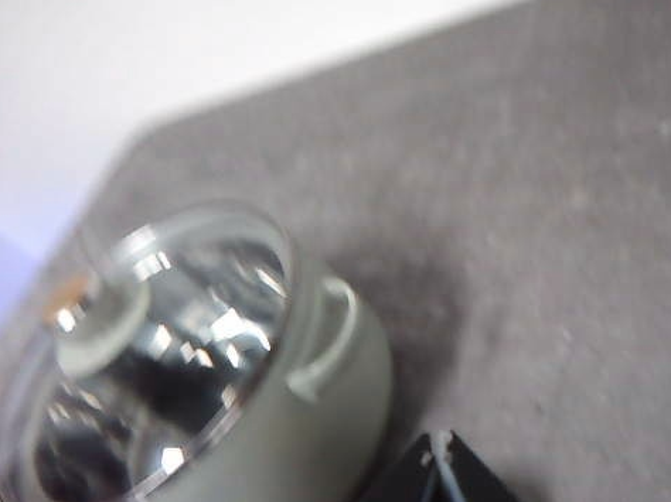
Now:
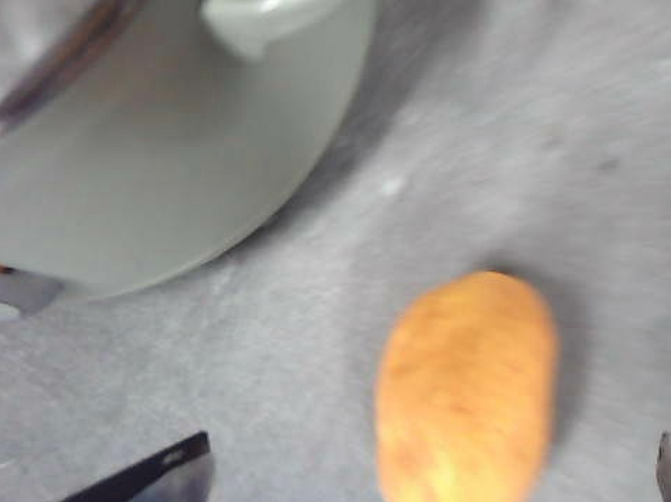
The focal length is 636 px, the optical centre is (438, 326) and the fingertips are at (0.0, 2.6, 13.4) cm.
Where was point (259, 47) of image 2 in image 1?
[314, 395]
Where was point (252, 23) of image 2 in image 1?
[310, 383]
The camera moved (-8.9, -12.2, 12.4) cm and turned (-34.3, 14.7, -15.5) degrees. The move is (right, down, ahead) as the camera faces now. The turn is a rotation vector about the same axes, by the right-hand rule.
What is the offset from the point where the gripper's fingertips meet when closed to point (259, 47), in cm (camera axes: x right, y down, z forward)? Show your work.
Match in image 1: (314, 395)
Lens distortion: small
With the camera's turn undone = (314, 395) rotated by (34.3, -14.7, 15.5) degrees = (137, -101)
Parallax in y = -101 - 47 = -148 px
Pixels from centre = -101 - 326 = -427 px
Depth = (focal length × move down - pixels from centre × move ahead) / parallax = (636 × (-12.2) - (-427) × 12.4) / (-148) = (-7759.2 - (-5294.8)) / (-148) = -2464.4 / (-148) = 16.7 cm
Right of the camera = (x - centre x) × depth / focal length = (259 - 438) × 16.7 / 636 = -4.7 cm
Down from the camera = (y - centre y) × depth / focal length = (47 - 326) × 16.7 / 636 = -7.3 cm
From the fingertips = (right, down, depth) - fingertips = (-4.7, -7.3, 16.7) - (0.0, 2.6, 13.4) = (-4.7, -9.9, 3.3) cm
Between the fingers? no
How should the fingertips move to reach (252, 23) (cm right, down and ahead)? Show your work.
Match in image 1: (310, 383)
Lens distortion: small
With the camera's turn undone = (310, 383) rotated by (34.3, -14.7, 15.5) degrees = (132, -121)
Parallax in y = -121 - 23 = -144 px
Pixels from centre = -121 - 326 = -447 px
Depth = (focal length × move down - pixels from centre × move ahead) / parallax = (636 × (-12.2) - (-447) × 12.4) / (-144) = (-7759.2 - (-5542.8)) / (-144) = -2216.4 / (-144) = 15.4 cm
Right of the camera = (x - centre x) × depth / focal length = (252 - 438) × 15.4 / 636 = -4.5 cm
Down from the camera = (y - centre y) × depth / focal length = (23 - 326) × 15.4 / 636 = -7.3 cm
From the fingertips = (right, down, depth) - fingertips = (-4.5, -7.3, 15.4) - (0.0, 2.6, 13.4) = (-4.5, -9.9, 2.0) cm
Between the fingers? no
